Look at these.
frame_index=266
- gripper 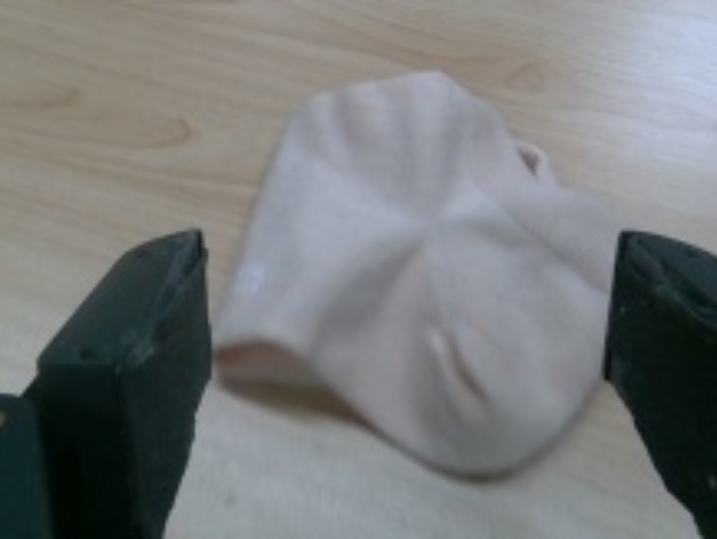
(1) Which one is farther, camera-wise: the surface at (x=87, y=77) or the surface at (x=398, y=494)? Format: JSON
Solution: {"estimate": "surface at (x=87, y=77)"}
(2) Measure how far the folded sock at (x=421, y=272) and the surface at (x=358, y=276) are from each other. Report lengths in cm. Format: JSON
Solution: {"estimate_cm": 1.4}
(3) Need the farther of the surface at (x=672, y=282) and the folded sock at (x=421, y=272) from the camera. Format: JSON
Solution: {"estimate": "folded sock at (x=421, y=272)"}
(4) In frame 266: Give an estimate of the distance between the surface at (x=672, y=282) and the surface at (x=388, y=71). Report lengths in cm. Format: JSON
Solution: {"estimate_cm": 15.7}
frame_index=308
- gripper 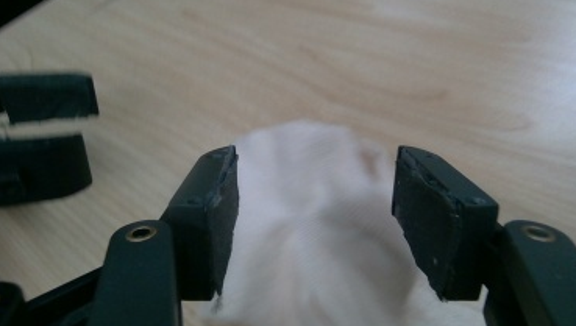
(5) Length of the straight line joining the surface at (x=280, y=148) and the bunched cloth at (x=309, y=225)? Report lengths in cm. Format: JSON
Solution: {"estimate_cm": 4.7}
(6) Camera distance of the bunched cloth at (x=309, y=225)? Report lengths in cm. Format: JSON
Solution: {"estimate_cm": 15.5}
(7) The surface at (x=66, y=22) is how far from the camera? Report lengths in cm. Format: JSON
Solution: {"estimate_cm": 30.0}
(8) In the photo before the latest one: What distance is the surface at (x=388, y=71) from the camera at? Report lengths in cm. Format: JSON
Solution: {"estimate_cm": 22.6}
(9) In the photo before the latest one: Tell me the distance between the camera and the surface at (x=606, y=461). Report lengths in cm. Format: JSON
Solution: {"estimate_cm": 15.7}
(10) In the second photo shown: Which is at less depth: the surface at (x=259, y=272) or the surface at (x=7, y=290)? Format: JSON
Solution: {"estimate": "surface at (x=7, y=290)"}
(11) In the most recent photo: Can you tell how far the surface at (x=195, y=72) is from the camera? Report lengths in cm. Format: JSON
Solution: {"estimate_cm": 22.9}
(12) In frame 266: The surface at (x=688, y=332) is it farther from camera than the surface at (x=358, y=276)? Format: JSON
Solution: {"estimate": false}
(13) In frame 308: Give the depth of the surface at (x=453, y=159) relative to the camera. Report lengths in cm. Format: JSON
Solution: {"estimate_cm": 16.0}
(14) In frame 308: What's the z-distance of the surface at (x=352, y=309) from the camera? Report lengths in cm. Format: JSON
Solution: {"estimate_cm": 13.3}
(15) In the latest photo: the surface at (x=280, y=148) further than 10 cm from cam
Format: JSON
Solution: {"estimate": true}
